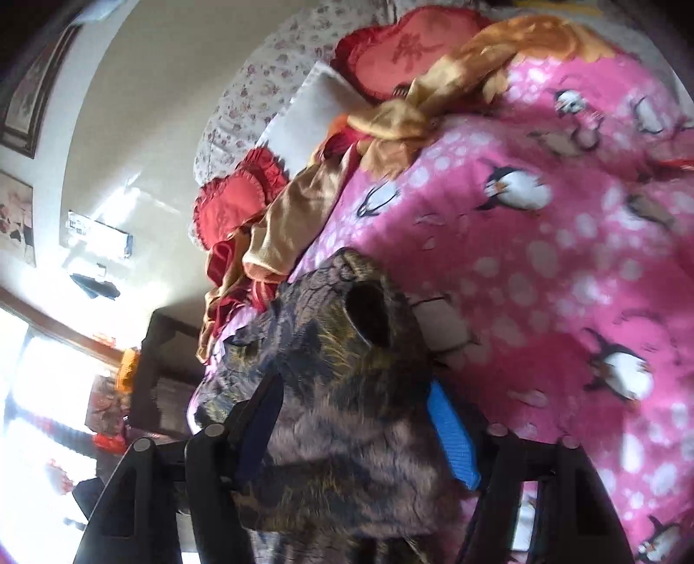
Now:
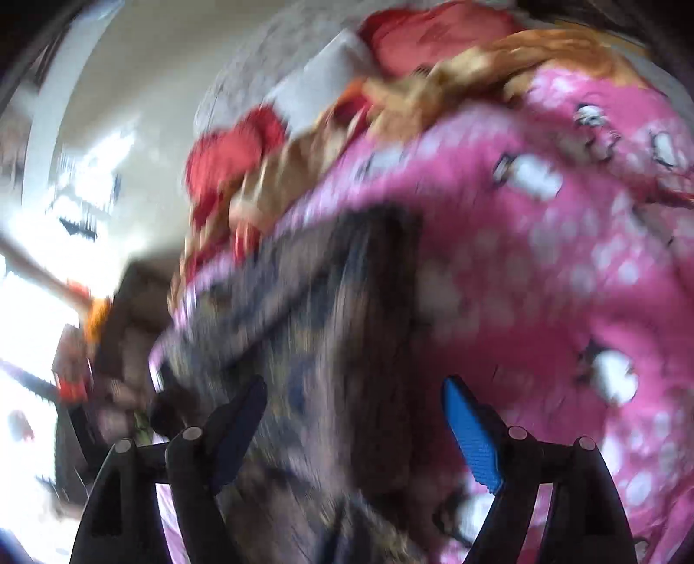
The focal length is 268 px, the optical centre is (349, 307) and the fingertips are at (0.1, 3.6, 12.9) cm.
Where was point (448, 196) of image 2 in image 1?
[444, 223]
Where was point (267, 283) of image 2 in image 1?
[287, 328]
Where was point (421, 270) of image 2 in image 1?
[427, 303]
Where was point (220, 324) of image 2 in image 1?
[249, 370]
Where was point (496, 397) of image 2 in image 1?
[512, 415]
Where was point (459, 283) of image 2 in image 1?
[466, 310]
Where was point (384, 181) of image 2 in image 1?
[383, 215]
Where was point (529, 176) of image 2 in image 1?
[518, 189]
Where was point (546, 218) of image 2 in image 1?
[541, 230]
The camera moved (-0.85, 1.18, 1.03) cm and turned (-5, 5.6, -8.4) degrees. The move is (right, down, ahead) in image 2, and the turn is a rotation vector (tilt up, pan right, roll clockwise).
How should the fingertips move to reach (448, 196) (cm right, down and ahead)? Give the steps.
Same point in image 1: (444, 223)
Lens distortion: too large to triangulate
Depth by eye ≈ 15.9 cm
Right of the camera ≈ 6.6 cm
Down from the camera ≈ -7.4 cm
From the fingertips = (right, down, depth) - fingertips = (6.6, -7.4, 15.9) - (0.1, 3.6, 12.9) = (6.5, -11.0, 3.0) cm
Is that point where the fingertips would close? no
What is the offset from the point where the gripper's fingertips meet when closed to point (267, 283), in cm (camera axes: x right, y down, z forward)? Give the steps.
Same point in image 1: (287, 328)
Lens distortion: too large to triangulate
Depth by eye ≈ 20.1 cm
Right of the camera ≈ -6.4 cm
Down from the camera ≈ -1.9 cm
From the fingertips = (right, down, depth) - fingertips = (-6.4, -1.9, 20.1) - (0.1, 3.6, 12.9) = (-6.5, -5.5, 7.2) cm
Is that point where the fingertips would close? no
